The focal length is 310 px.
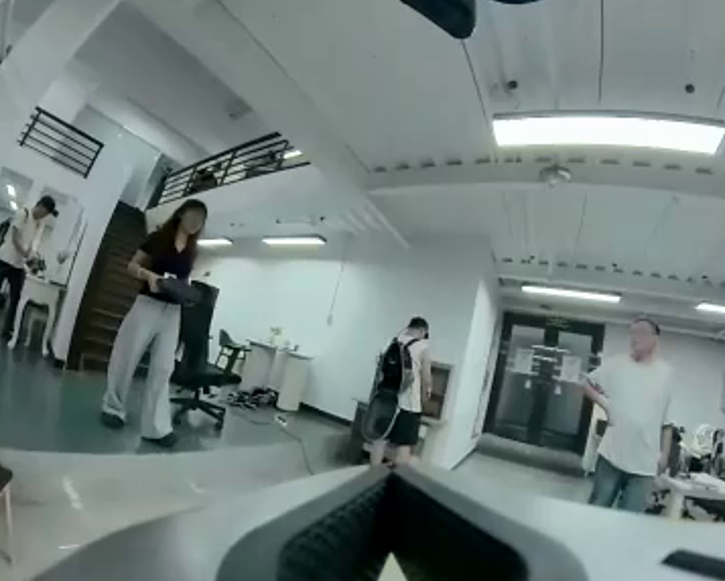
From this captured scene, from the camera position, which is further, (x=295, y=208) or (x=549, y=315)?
(x=549, y=315)

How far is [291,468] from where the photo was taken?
2.336 meters

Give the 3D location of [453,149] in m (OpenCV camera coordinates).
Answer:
(0.659, -1.055, 2.118)

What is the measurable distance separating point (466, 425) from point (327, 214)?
10.256 ft

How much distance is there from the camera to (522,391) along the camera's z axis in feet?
14.551

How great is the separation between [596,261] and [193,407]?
13.905 feet

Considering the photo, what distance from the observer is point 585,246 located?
270.3 cm

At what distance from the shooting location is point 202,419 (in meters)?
2.268

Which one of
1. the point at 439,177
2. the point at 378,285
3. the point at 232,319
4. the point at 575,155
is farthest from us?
the point at 232,319

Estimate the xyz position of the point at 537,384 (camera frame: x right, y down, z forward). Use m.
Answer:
(2.840, 1.509, 4.363)

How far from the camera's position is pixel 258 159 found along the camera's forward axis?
4.087m

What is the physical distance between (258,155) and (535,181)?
11.841ft

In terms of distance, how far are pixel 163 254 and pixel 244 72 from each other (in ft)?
3.937

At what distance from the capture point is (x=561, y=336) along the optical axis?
14.448ft

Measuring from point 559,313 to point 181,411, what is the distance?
535.5 cm

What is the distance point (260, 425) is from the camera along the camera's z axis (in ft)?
8.481

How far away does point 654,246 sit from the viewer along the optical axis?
7.256ft

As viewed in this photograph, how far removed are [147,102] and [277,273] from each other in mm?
3889

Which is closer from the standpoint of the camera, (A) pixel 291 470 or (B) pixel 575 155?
(B) pixel 575 155

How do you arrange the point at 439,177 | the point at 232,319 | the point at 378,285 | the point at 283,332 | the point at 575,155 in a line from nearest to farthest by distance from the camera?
the point at 575,155 < the point at 439,177 < the point at 378,285 < the point at 283,332 < the point at 232,319

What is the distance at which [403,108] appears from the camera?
6.194ft

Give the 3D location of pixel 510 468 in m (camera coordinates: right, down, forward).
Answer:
(1.961, 2.349, 3.382)

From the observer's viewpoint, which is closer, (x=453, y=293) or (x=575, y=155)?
(x=575, y=155)
